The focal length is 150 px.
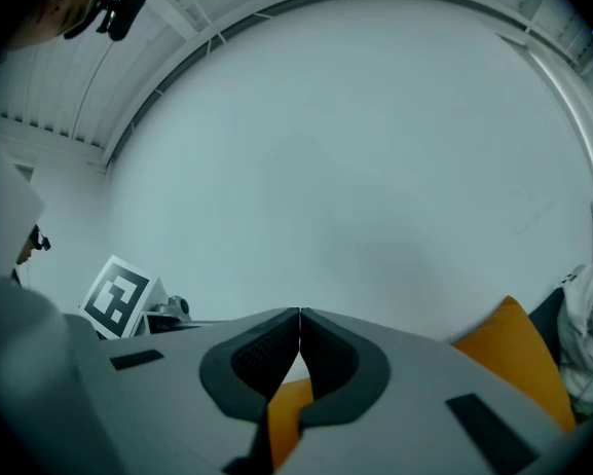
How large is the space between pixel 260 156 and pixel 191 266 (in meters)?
0.49

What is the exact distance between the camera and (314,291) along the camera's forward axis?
0.39 meters

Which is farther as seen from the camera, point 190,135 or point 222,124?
point 190,135

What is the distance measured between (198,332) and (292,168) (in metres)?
0.44

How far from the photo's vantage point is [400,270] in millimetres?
326

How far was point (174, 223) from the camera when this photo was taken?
1.961 feet

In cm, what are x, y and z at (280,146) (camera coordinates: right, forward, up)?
(-5.2, 44.0, 28.3)

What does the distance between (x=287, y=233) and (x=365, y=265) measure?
217 millimetres

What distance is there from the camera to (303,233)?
0.41 m

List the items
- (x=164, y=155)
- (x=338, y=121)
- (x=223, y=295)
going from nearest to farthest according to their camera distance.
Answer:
(x=338, y=121) → (x=223, y=295) → (x=164, y=155)

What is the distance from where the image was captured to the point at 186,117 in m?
0.65

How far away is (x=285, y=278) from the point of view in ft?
1.38

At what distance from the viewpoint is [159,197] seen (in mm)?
659

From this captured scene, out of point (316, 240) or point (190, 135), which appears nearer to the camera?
point (316, 240)

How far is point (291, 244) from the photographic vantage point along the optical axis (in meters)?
0.42

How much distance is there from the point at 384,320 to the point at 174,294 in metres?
0.82

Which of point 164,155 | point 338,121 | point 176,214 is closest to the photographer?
point 338,121

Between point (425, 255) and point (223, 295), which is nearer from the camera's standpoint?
point (425, 255)

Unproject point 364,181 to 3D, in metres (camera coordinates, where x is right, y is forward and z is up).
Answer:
(0.171, 0.360, 0.141)

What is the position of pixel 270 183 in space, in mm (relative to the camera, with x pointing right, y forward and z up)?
(-77, 445, 160)

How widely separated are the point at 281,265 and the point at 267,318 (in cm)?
33.4

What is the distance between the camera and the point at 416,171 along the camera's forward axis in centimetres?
31.6

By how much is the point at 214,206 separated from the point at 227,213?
7.5 centimetres
